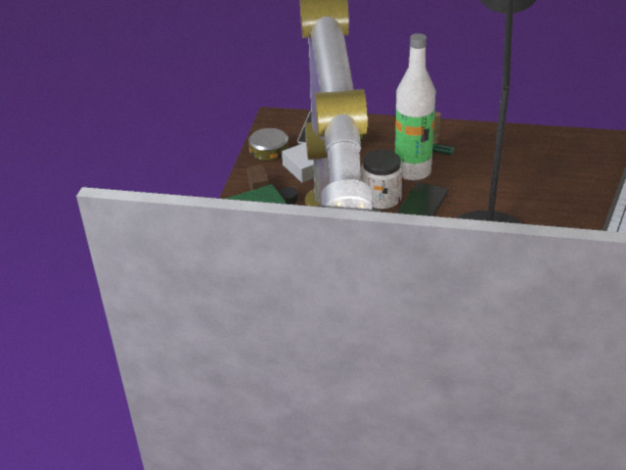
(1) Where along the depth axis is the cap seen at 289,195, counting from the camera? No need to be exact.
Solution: Somewhere near 179 centimetres.
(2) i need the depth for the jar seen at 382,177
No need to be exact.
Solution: Looks like 172 centimetres.
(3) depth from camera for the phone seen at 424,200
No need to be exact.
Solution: Roughly 177 centimetres.
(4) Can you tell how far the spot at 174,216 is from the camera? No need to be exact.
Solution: Around 117 centimetres.
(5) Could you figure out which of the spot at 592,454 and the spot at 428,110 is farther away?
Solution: It's the spot at 428,110.
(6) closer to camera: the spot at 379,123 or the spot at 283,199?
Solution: The spot at 283,199 is the nearer one.
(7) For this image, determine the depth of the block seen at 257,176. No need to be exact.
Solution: The camera is 180 centimetres from the block seen at 257,176.
